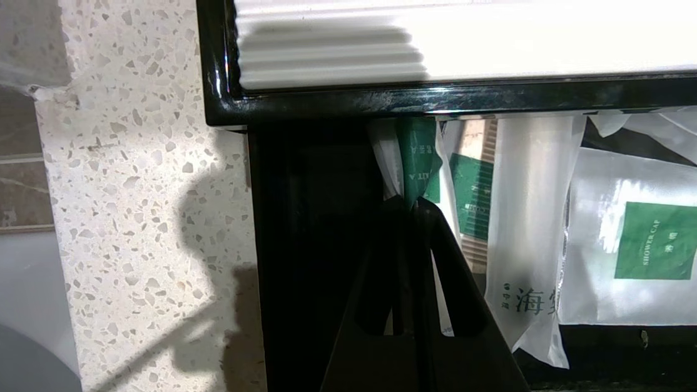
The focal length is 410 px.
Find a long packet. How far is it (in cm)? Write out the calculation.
Location: (526, 238)
Edge pixels: (488, 234), (565, 240)
Size in the image = sqrt((565 - 488)**2 + (240 - 234)**2) = 77 px
True size ~ 2.9 cm
Depth = focal length * true size / size in the image = 410 * 2.9 / 77 = 15.4 cm
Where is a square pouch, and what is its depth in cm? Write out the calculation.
Location: (661, 244)
Edge pixels: (661, 325), (676, 164)
Size in the image = sqrt((676 - 661)**2 + (325 - 164)**2) = 162 px
True size ~ 6.3 cm
Depth = focal length * true size / size in the image = 410 * 6.3 / 162 = 15.9 cm
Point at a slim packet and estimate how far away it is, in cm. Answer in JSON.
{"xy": [418, 159], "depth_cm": 13.1}
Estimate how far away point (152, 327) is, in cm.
18.5
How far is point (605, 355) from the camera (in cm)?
16.8
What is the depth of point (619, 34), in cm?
10.8
